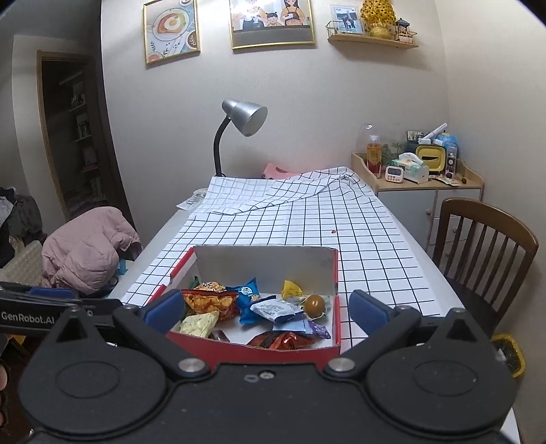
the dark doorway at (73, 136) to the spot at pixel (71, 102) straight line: 504 millimetres
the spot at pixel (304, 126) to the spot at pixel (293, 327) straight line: 1012 millimetres
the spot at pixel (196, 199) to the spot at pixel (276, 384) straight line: 1080 millimetres
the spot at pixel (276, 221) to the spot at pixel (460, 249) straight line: 801 millimetres
